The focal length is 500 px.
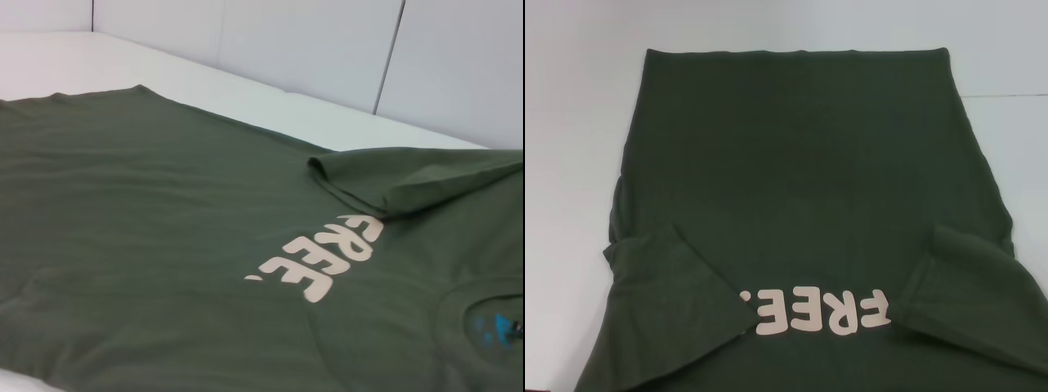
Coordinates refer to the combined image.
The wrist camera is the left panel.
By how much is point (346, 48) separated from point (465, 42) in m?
0.214

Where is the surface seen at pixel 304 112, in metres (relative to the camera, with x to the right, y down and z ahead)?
(0.087, -0.157, 0.894)

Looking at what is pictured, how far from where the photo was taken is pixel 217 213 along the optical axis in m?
0.468

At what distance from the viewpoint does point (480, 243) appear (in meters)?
0.468

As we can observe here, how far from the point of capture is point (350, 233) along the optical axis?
1.532ft

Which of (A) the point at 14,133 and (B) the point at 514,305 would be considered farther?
(A) the point at 14,133

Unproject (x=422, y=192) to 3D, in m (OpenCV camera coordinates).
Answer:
(0.170, -0.007, 0.511)

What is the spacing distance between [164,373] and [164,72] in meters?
0.824

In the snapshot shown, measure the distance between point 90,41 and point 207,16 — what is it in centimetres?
28.4

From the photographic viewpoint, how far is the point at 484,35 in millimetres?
833

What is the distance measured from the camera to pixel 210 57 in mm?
1135

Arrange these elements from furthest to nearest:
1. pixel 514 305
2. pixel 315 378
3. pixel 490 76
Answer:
pixel 490 76 → pixel 514 305 → pixel 315 378

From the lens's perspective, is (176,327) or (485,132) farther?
(485,132)

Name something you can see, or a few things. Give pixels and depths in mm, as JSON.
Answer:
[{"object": "blue neck label", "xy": [494, 331], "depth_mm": 361}, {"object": "lettering", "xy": [323, 257], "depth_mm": 419}, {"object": "shirt", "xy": [164, 246], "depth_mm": 401}]

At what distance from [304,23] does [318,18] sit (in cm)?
3.1

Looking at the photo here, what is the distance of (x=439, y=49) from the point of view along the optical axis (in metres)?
0.876

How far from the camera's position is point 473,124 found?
34.64 inches

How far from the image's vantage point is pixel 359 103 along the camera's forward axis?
3.208 ft
